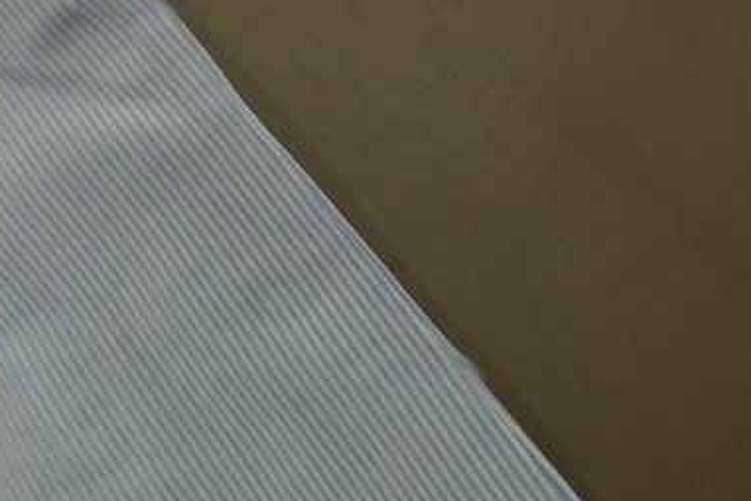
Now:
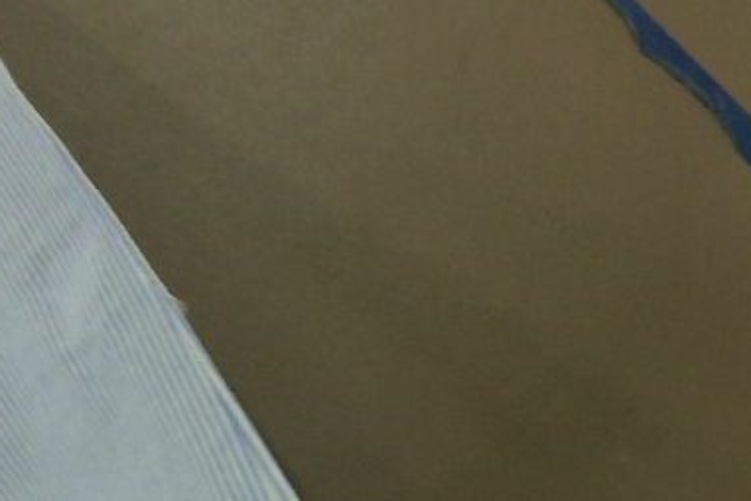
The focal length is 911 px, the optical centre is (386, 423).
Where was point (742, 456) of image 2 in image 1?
out of view
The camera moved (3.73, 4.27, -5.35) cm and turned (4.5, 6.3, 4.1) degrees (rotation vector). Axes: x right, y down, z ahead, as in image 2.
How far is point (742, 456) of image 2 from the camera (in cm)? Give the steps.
Same point in image 1: out of view, so can't triangulate
Estimated depth ≈ 25.1 cm
